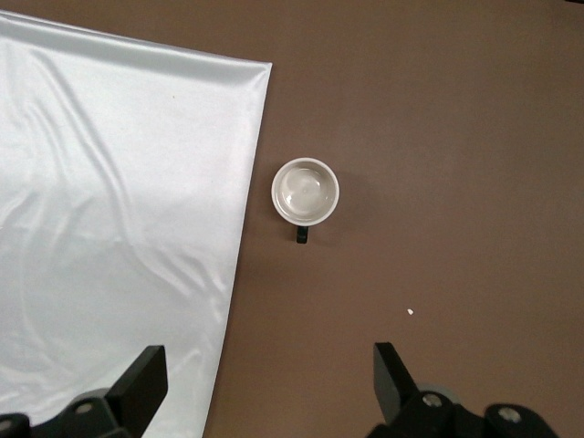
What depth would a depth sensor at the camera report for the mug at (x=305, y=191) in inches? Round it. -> 23 in
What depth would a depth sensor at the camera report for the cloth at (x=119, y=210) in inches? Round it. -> 23 in
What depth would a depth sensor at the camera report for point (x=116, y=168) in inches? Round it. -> 23 in
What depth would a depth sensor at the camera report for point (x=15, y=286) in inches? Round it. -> 24 in
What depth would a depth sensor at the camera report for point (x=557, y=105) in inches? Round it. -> 22 in
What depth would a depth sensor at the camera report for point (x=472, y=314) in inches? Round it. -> 23 in
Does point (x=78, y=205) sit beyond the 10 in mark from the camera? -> yes
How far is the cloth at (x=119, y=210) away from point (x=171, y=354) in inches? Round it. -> 10 in
